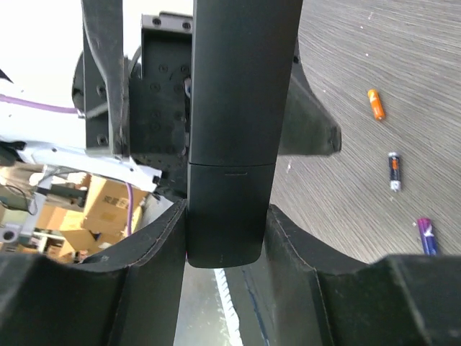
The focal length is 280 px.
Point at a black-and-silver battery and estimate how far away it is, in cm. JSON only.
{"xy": [394, 158], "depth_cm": 29.5}
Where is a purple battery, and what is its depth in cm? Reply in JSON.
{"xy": [425, 225], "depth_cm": 25.2}
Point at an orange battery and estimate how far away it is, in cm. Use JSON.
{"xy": [375, 102], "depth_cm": 33.5}
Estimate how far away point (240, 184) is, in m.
0.122
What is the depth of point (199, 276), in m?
0.535
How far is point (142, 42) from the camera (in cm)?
18.8
